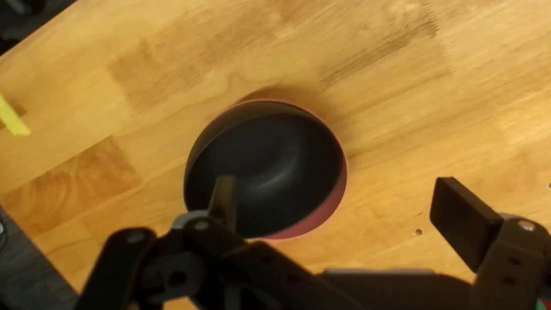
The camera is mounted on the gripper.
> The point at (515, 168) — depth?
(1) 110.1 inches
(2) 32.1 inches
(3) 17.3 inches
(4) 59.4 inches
(3) 17.3 inches
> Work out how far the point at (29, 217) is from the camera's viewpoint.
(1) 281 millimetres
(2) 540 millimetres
(2) 540 millimetres
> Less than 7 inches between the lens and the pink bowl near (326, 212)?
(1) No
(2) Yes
(1) No
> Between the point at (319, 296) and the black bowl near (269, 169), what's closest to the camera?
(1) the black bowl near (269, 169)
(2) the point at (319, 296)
(2) the point at (319, 296)
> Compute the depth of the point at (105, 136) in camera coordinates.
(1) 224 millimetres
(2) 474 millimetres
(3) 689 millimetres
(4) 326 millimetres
(2) 474 millimetres
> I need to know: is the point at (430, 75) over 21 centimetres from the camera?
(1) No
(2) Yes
(2) Yes
